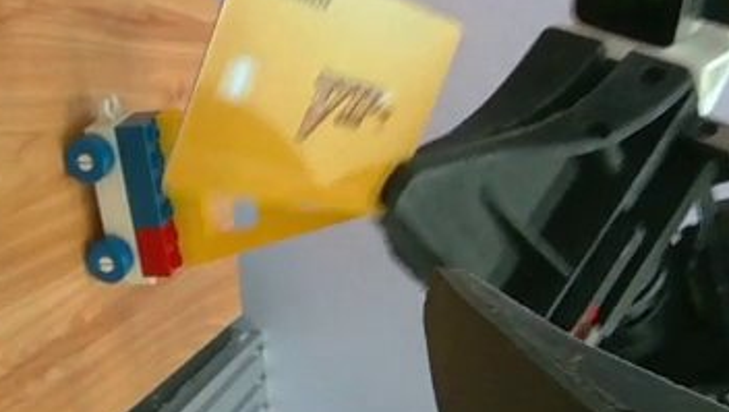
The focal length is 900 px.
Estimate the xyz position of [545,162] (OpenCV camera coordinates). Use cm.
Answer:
(5.1, -1.3, 27.4)

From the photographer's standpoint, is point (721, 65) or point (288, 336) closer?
point (721, 65)

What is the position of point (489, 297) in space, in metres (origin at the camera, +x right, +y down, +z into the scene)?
(0.017, 0.013, 0.133)

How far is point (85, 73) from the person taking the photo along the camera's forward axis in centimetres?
52.3

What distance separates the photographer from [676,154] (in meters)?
0.308

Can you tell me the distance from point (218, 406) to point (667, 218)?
0.516 metres

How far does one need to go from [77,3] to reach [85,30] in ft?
0.060

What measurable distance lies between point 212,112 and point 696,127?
179 mm

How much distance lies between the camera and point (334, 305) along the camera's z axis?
851 mm

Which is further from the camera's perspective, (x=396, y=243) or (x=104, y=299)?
(x=104, y=299)

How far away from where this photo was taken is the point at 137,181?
20.00 inches

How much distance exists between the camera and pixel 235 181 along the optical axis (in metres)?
0.209

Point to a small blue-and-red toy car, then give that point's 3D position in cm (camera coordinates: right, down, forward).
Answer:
(129, 197), at (-13.8, -0.5, 51.2)

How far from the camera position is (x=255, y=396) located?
0.847 metres

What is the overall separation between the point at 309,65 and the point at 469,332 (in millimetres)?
93

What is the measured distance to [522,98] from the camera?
29.7 centimetres

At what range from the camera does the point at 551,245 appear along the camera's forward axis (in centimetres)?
28.6

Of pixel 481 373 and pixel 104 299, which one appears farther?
pixel 104 299
